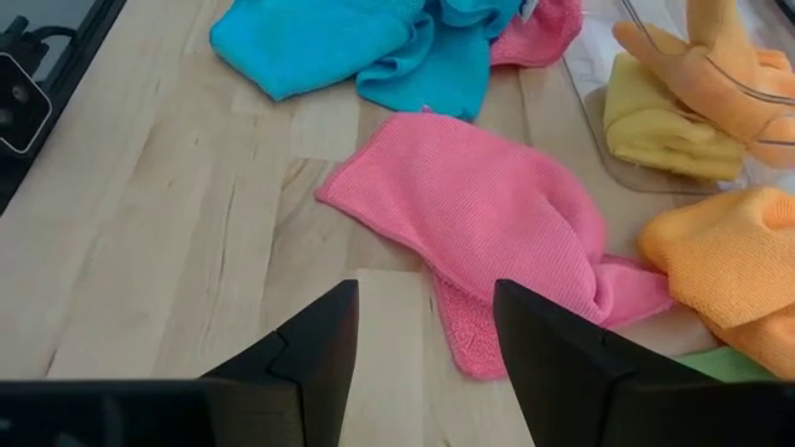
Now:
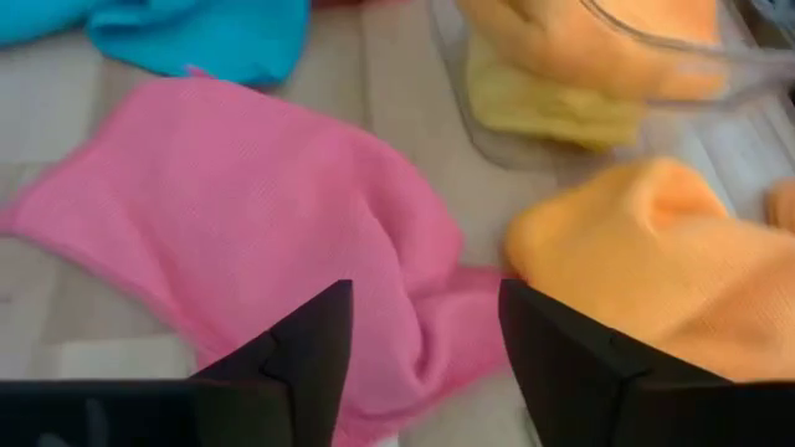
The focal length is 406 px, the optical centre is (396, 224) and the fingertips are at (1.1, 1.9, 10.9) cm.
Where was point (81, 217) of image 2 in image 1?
[364, 194]
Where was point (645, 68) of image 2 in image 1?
[757, 118]
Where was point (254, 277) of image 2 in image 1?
[480, 238]
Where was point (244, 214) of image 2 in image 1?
[469, 199]
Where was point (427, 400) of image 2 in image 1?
[606, 322]
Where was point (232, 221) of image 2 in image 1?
[462, 203]
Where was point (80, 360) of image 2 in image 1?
[367, 279]
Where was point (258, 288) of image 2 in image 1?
[484, 245]
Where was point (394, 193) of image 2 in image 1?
[566, 193]
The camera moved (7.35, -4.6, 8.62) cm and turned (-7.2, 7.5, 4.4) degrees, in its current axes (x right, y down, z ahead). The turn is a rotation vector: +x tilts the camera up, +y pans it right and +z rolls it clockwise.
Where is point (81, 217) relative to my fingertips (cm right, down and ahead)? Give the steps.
Same point in image 1: (364, 194)
Lens distortion: small
With the camera's turn undone = (364, 194) rotated by (7.2, -7.5, -4.4) degrees = (304, 146)
Disparity in x = 304 - 81 = 223 px
Pixels from centre = 304 - 396 = -92 px
Depth = (focal length * move right - pixels from centre * move ahead) / disparity = (406 * 7.35 - (-92) * 8.62) / 223 = (2984.1 - (-793.04)) / 223 = 3777.14 / 223 = 16.9 cm
Right of the camera ~ -13.3 cm
Down from the camera ~ -0.3 cm
Offset = (right, down, depth) - fingertips = (-13.3, -0.3, 16.9) - (1.1, 1.9, 10.9) = (-14.4, -2.2, 6.0) cm
Between the fingers? no
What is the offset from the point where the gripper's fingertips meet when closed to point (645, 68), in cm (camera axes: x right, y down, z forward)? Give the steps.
Same point in image 1: (757, 118)
Lens distortion: small, but the point shifts too little to triangulate reliably
Depth by eye ~ 18.8 cm
Right of the camera ~ 11.7 cm
Down from the camera ~ -7.3 cm
Offset = (right, down, depth) - fingertips = (11.7, -7.3, 18.8) - (1.1, 1.9, 10.9) = (10.6, -9.2, 7.9) cm
Between the fingers? no
